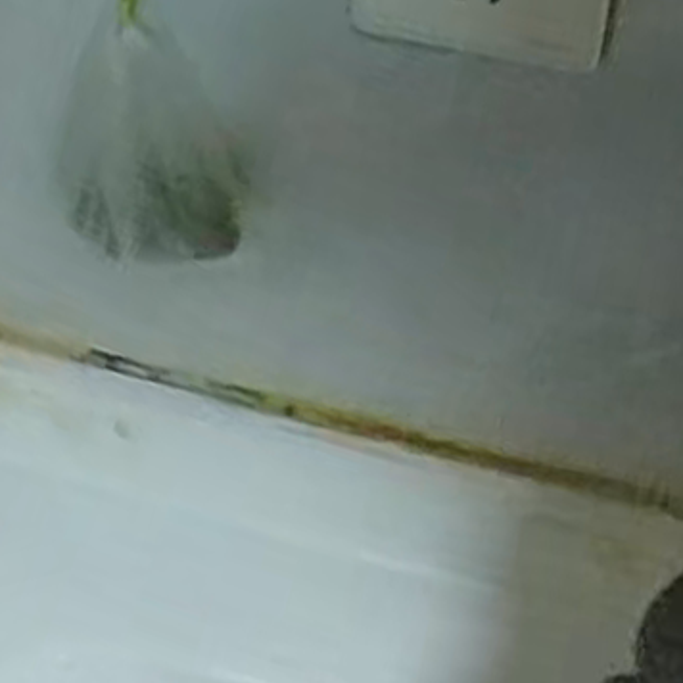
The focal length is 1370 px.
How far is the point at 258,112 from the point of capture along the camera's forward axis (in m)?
0.526

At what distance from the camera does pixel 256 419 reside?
676 millimetres

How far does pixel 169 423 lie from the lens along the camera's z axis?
0.681 m

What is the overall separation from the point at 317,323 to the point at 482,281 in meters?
0.083

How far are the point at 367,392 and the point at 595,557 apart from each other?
13.0 centimetres

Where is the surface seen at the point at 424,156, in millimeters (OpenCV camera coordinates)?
(32, -72, 527)

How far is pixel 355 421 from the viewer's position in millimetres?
670

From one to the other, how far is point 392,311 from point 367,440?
83mm

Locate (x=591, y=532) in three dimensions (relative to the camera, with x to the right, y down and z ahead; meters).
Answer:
(0.117, 0.088, 0.646)

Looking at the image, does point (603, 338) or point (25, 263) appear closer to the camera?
point (603, 338)

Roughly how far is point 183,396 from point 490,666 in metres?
0.195

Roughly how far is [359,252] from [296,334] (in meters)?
0.067

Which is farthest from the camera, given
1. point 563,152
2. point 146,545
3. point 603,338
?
point 146,545

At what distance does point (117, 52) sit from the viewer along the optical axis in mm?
508

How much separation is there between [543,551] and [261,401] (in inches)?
5.99

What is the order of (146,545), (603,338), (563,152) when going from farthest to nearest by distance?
(146,545), (603,338), (563,152)

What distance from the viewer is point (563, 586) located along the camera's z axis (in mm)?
637

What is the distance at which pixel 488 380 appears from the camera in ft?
2.081

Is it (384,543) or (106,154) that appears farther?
(384,543)

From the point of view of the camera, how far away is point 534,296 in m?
0.585

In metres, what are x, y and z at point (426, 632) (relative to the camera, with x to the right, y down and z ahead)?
(0.039, 0.129, 0.631)

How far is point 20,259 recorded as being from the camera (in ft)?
2.141
